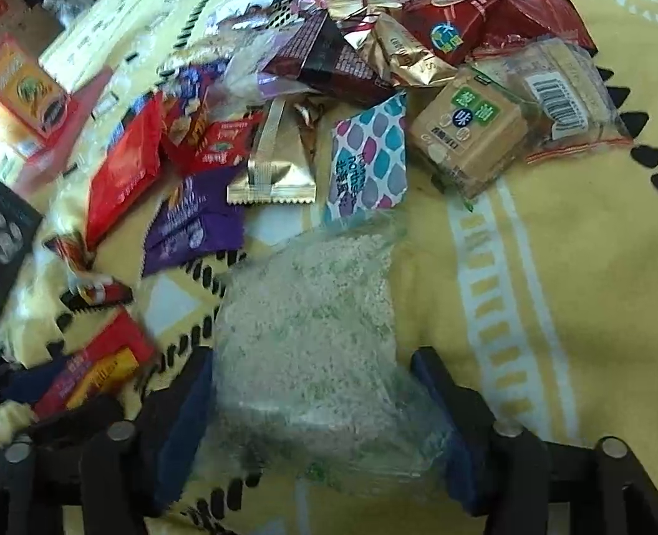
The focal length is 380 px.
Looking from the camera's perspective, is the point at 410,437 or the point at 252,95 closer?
the point at 410,437

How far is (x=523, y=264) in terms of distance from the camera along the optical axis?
0.111 m

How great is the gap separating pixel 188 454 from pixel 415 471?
0.057m

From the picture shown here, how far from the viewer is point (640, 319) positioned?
82mm

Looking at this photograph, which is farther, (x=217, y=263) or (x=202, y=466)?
(x=217, y=263)

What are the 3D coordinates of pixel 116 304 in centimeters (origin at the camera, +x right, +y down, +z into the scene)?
(-11.2, 2.0, 18.0)

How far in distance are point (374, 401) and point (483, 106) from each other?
110mm

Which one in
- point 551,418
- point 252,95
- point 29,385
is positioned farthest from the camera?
point 252,95

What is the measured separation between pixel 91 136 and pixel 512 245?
1.258 ft

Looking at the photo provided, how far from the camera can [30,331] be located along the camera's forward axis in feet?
0.669

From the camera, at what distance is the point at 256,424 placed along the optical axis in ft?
0.327

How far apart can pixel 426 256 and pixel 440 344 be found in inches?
1.28

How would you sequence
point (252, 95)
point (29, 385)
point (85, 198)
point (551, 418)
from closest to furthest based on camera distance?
point (551, 418) → point (29, 385) → point (252, 95) → point (85, 198)

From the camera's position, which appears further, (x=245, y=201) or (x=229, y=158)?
(x=229, y=158)

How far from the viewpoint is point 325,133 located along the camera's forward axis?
0.594 ft

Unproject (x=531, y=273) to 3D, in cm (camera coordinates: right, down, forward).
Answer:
(6.3, 0.2, 10.8)

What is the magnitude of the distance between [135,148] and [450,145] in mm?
174

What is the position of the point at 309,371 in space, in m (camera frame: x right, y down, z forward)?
(-0.005, 0.029, 0.104)

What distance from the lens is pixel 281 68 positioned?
17.0 centimetres

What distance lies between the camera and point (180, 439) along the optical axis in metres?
0.078

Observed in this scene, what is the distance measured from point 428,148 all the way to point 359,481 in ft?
0.380

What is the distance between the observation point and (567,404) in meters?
0.085

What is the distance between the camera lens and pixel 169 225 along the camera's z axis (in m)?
0.184
